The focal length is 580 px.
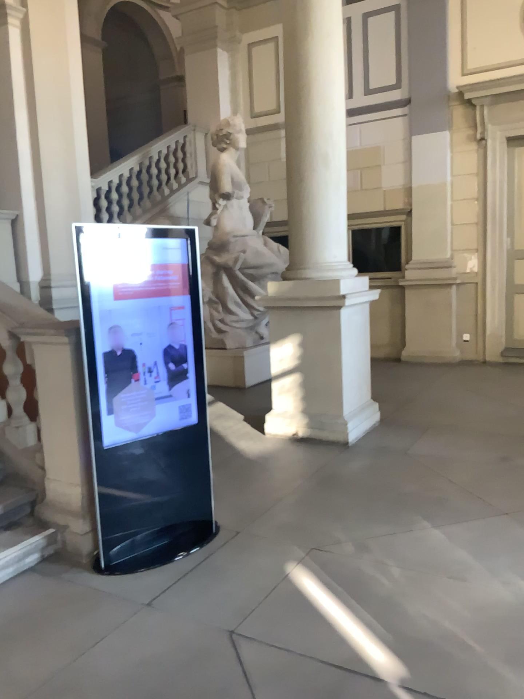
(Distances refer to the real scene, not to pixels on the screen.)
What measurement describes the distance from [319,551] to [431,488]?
118cm

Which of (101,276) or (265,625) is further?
(101,276)

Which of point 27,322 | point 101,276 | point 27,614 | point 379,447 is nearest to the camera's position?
point 27,614

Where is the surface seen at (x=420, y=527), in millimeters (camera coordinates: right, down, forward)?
(933, 1083, 3418)

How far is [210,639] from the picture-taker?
2.46 metres

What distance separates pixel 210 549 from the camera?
10.7 feet

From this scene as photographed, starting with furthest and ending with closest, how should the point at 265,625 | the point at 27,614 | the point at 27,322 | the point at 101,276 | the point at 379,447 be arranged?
1. the point at 379,447
2. the point at 27,322
3. the point at 101,276
4. the point at 27,614
5. the point at 265,625

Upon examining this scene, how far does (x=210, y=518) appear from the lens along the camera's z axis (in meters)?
3.46

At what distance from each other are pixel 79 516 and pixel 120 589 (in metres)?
0.58

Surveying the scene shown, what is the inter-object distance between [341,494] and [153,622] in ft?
5.70

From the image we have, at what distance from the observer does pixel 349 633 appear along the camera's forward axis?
245cm

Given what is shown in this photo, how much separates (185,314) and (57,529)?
1436 mm

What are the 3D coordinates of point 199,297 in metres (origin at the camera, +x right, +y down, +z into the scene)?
(-0.44, -0.32, 4.20)

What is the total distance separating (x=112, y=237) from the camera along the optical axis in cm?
316

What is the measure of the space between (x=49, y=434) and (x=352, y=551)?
1817mm

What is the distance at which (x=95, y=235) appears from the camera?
3133 mm

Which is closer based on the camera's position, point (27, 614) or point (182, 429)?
point (27, 614)

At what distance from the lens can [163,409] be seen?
11.0 feet

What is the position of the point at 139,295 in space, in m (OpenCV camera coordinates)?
(-0.67, -0.26, 3.20)

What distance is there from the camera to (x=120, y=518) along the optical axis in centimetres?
313

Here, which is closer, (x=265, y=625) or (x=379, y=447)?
(x=265, y=625)

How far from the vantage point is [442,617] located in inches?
100.0

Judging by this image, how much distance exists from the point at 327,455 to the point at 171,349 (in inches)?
80.3
